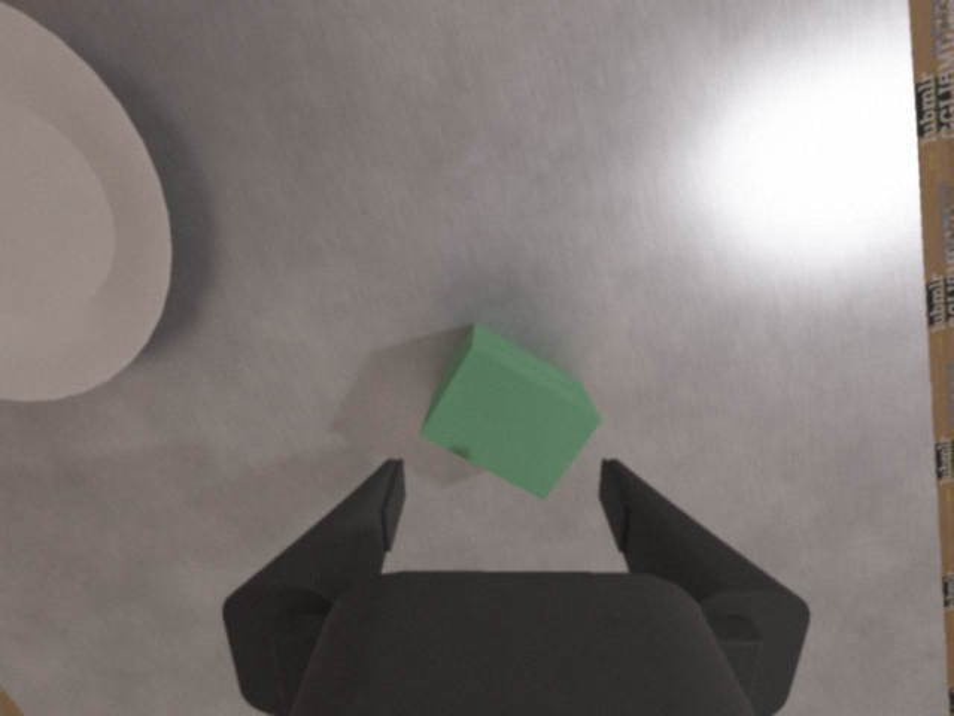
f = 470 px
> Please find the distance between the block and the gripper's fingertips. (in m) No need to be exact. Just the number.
0.04
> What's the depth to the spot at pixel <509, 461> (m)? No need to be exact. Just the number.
0.20
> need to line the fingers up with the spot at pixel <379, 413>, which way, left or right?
left
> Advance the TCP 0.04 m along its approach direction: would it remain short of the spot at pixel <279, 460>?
yes
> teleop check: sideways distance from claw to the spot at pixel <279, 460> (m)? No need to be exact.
0.12 left
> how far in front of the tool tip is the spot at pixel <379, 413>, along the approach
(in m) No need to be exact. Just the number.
0.09
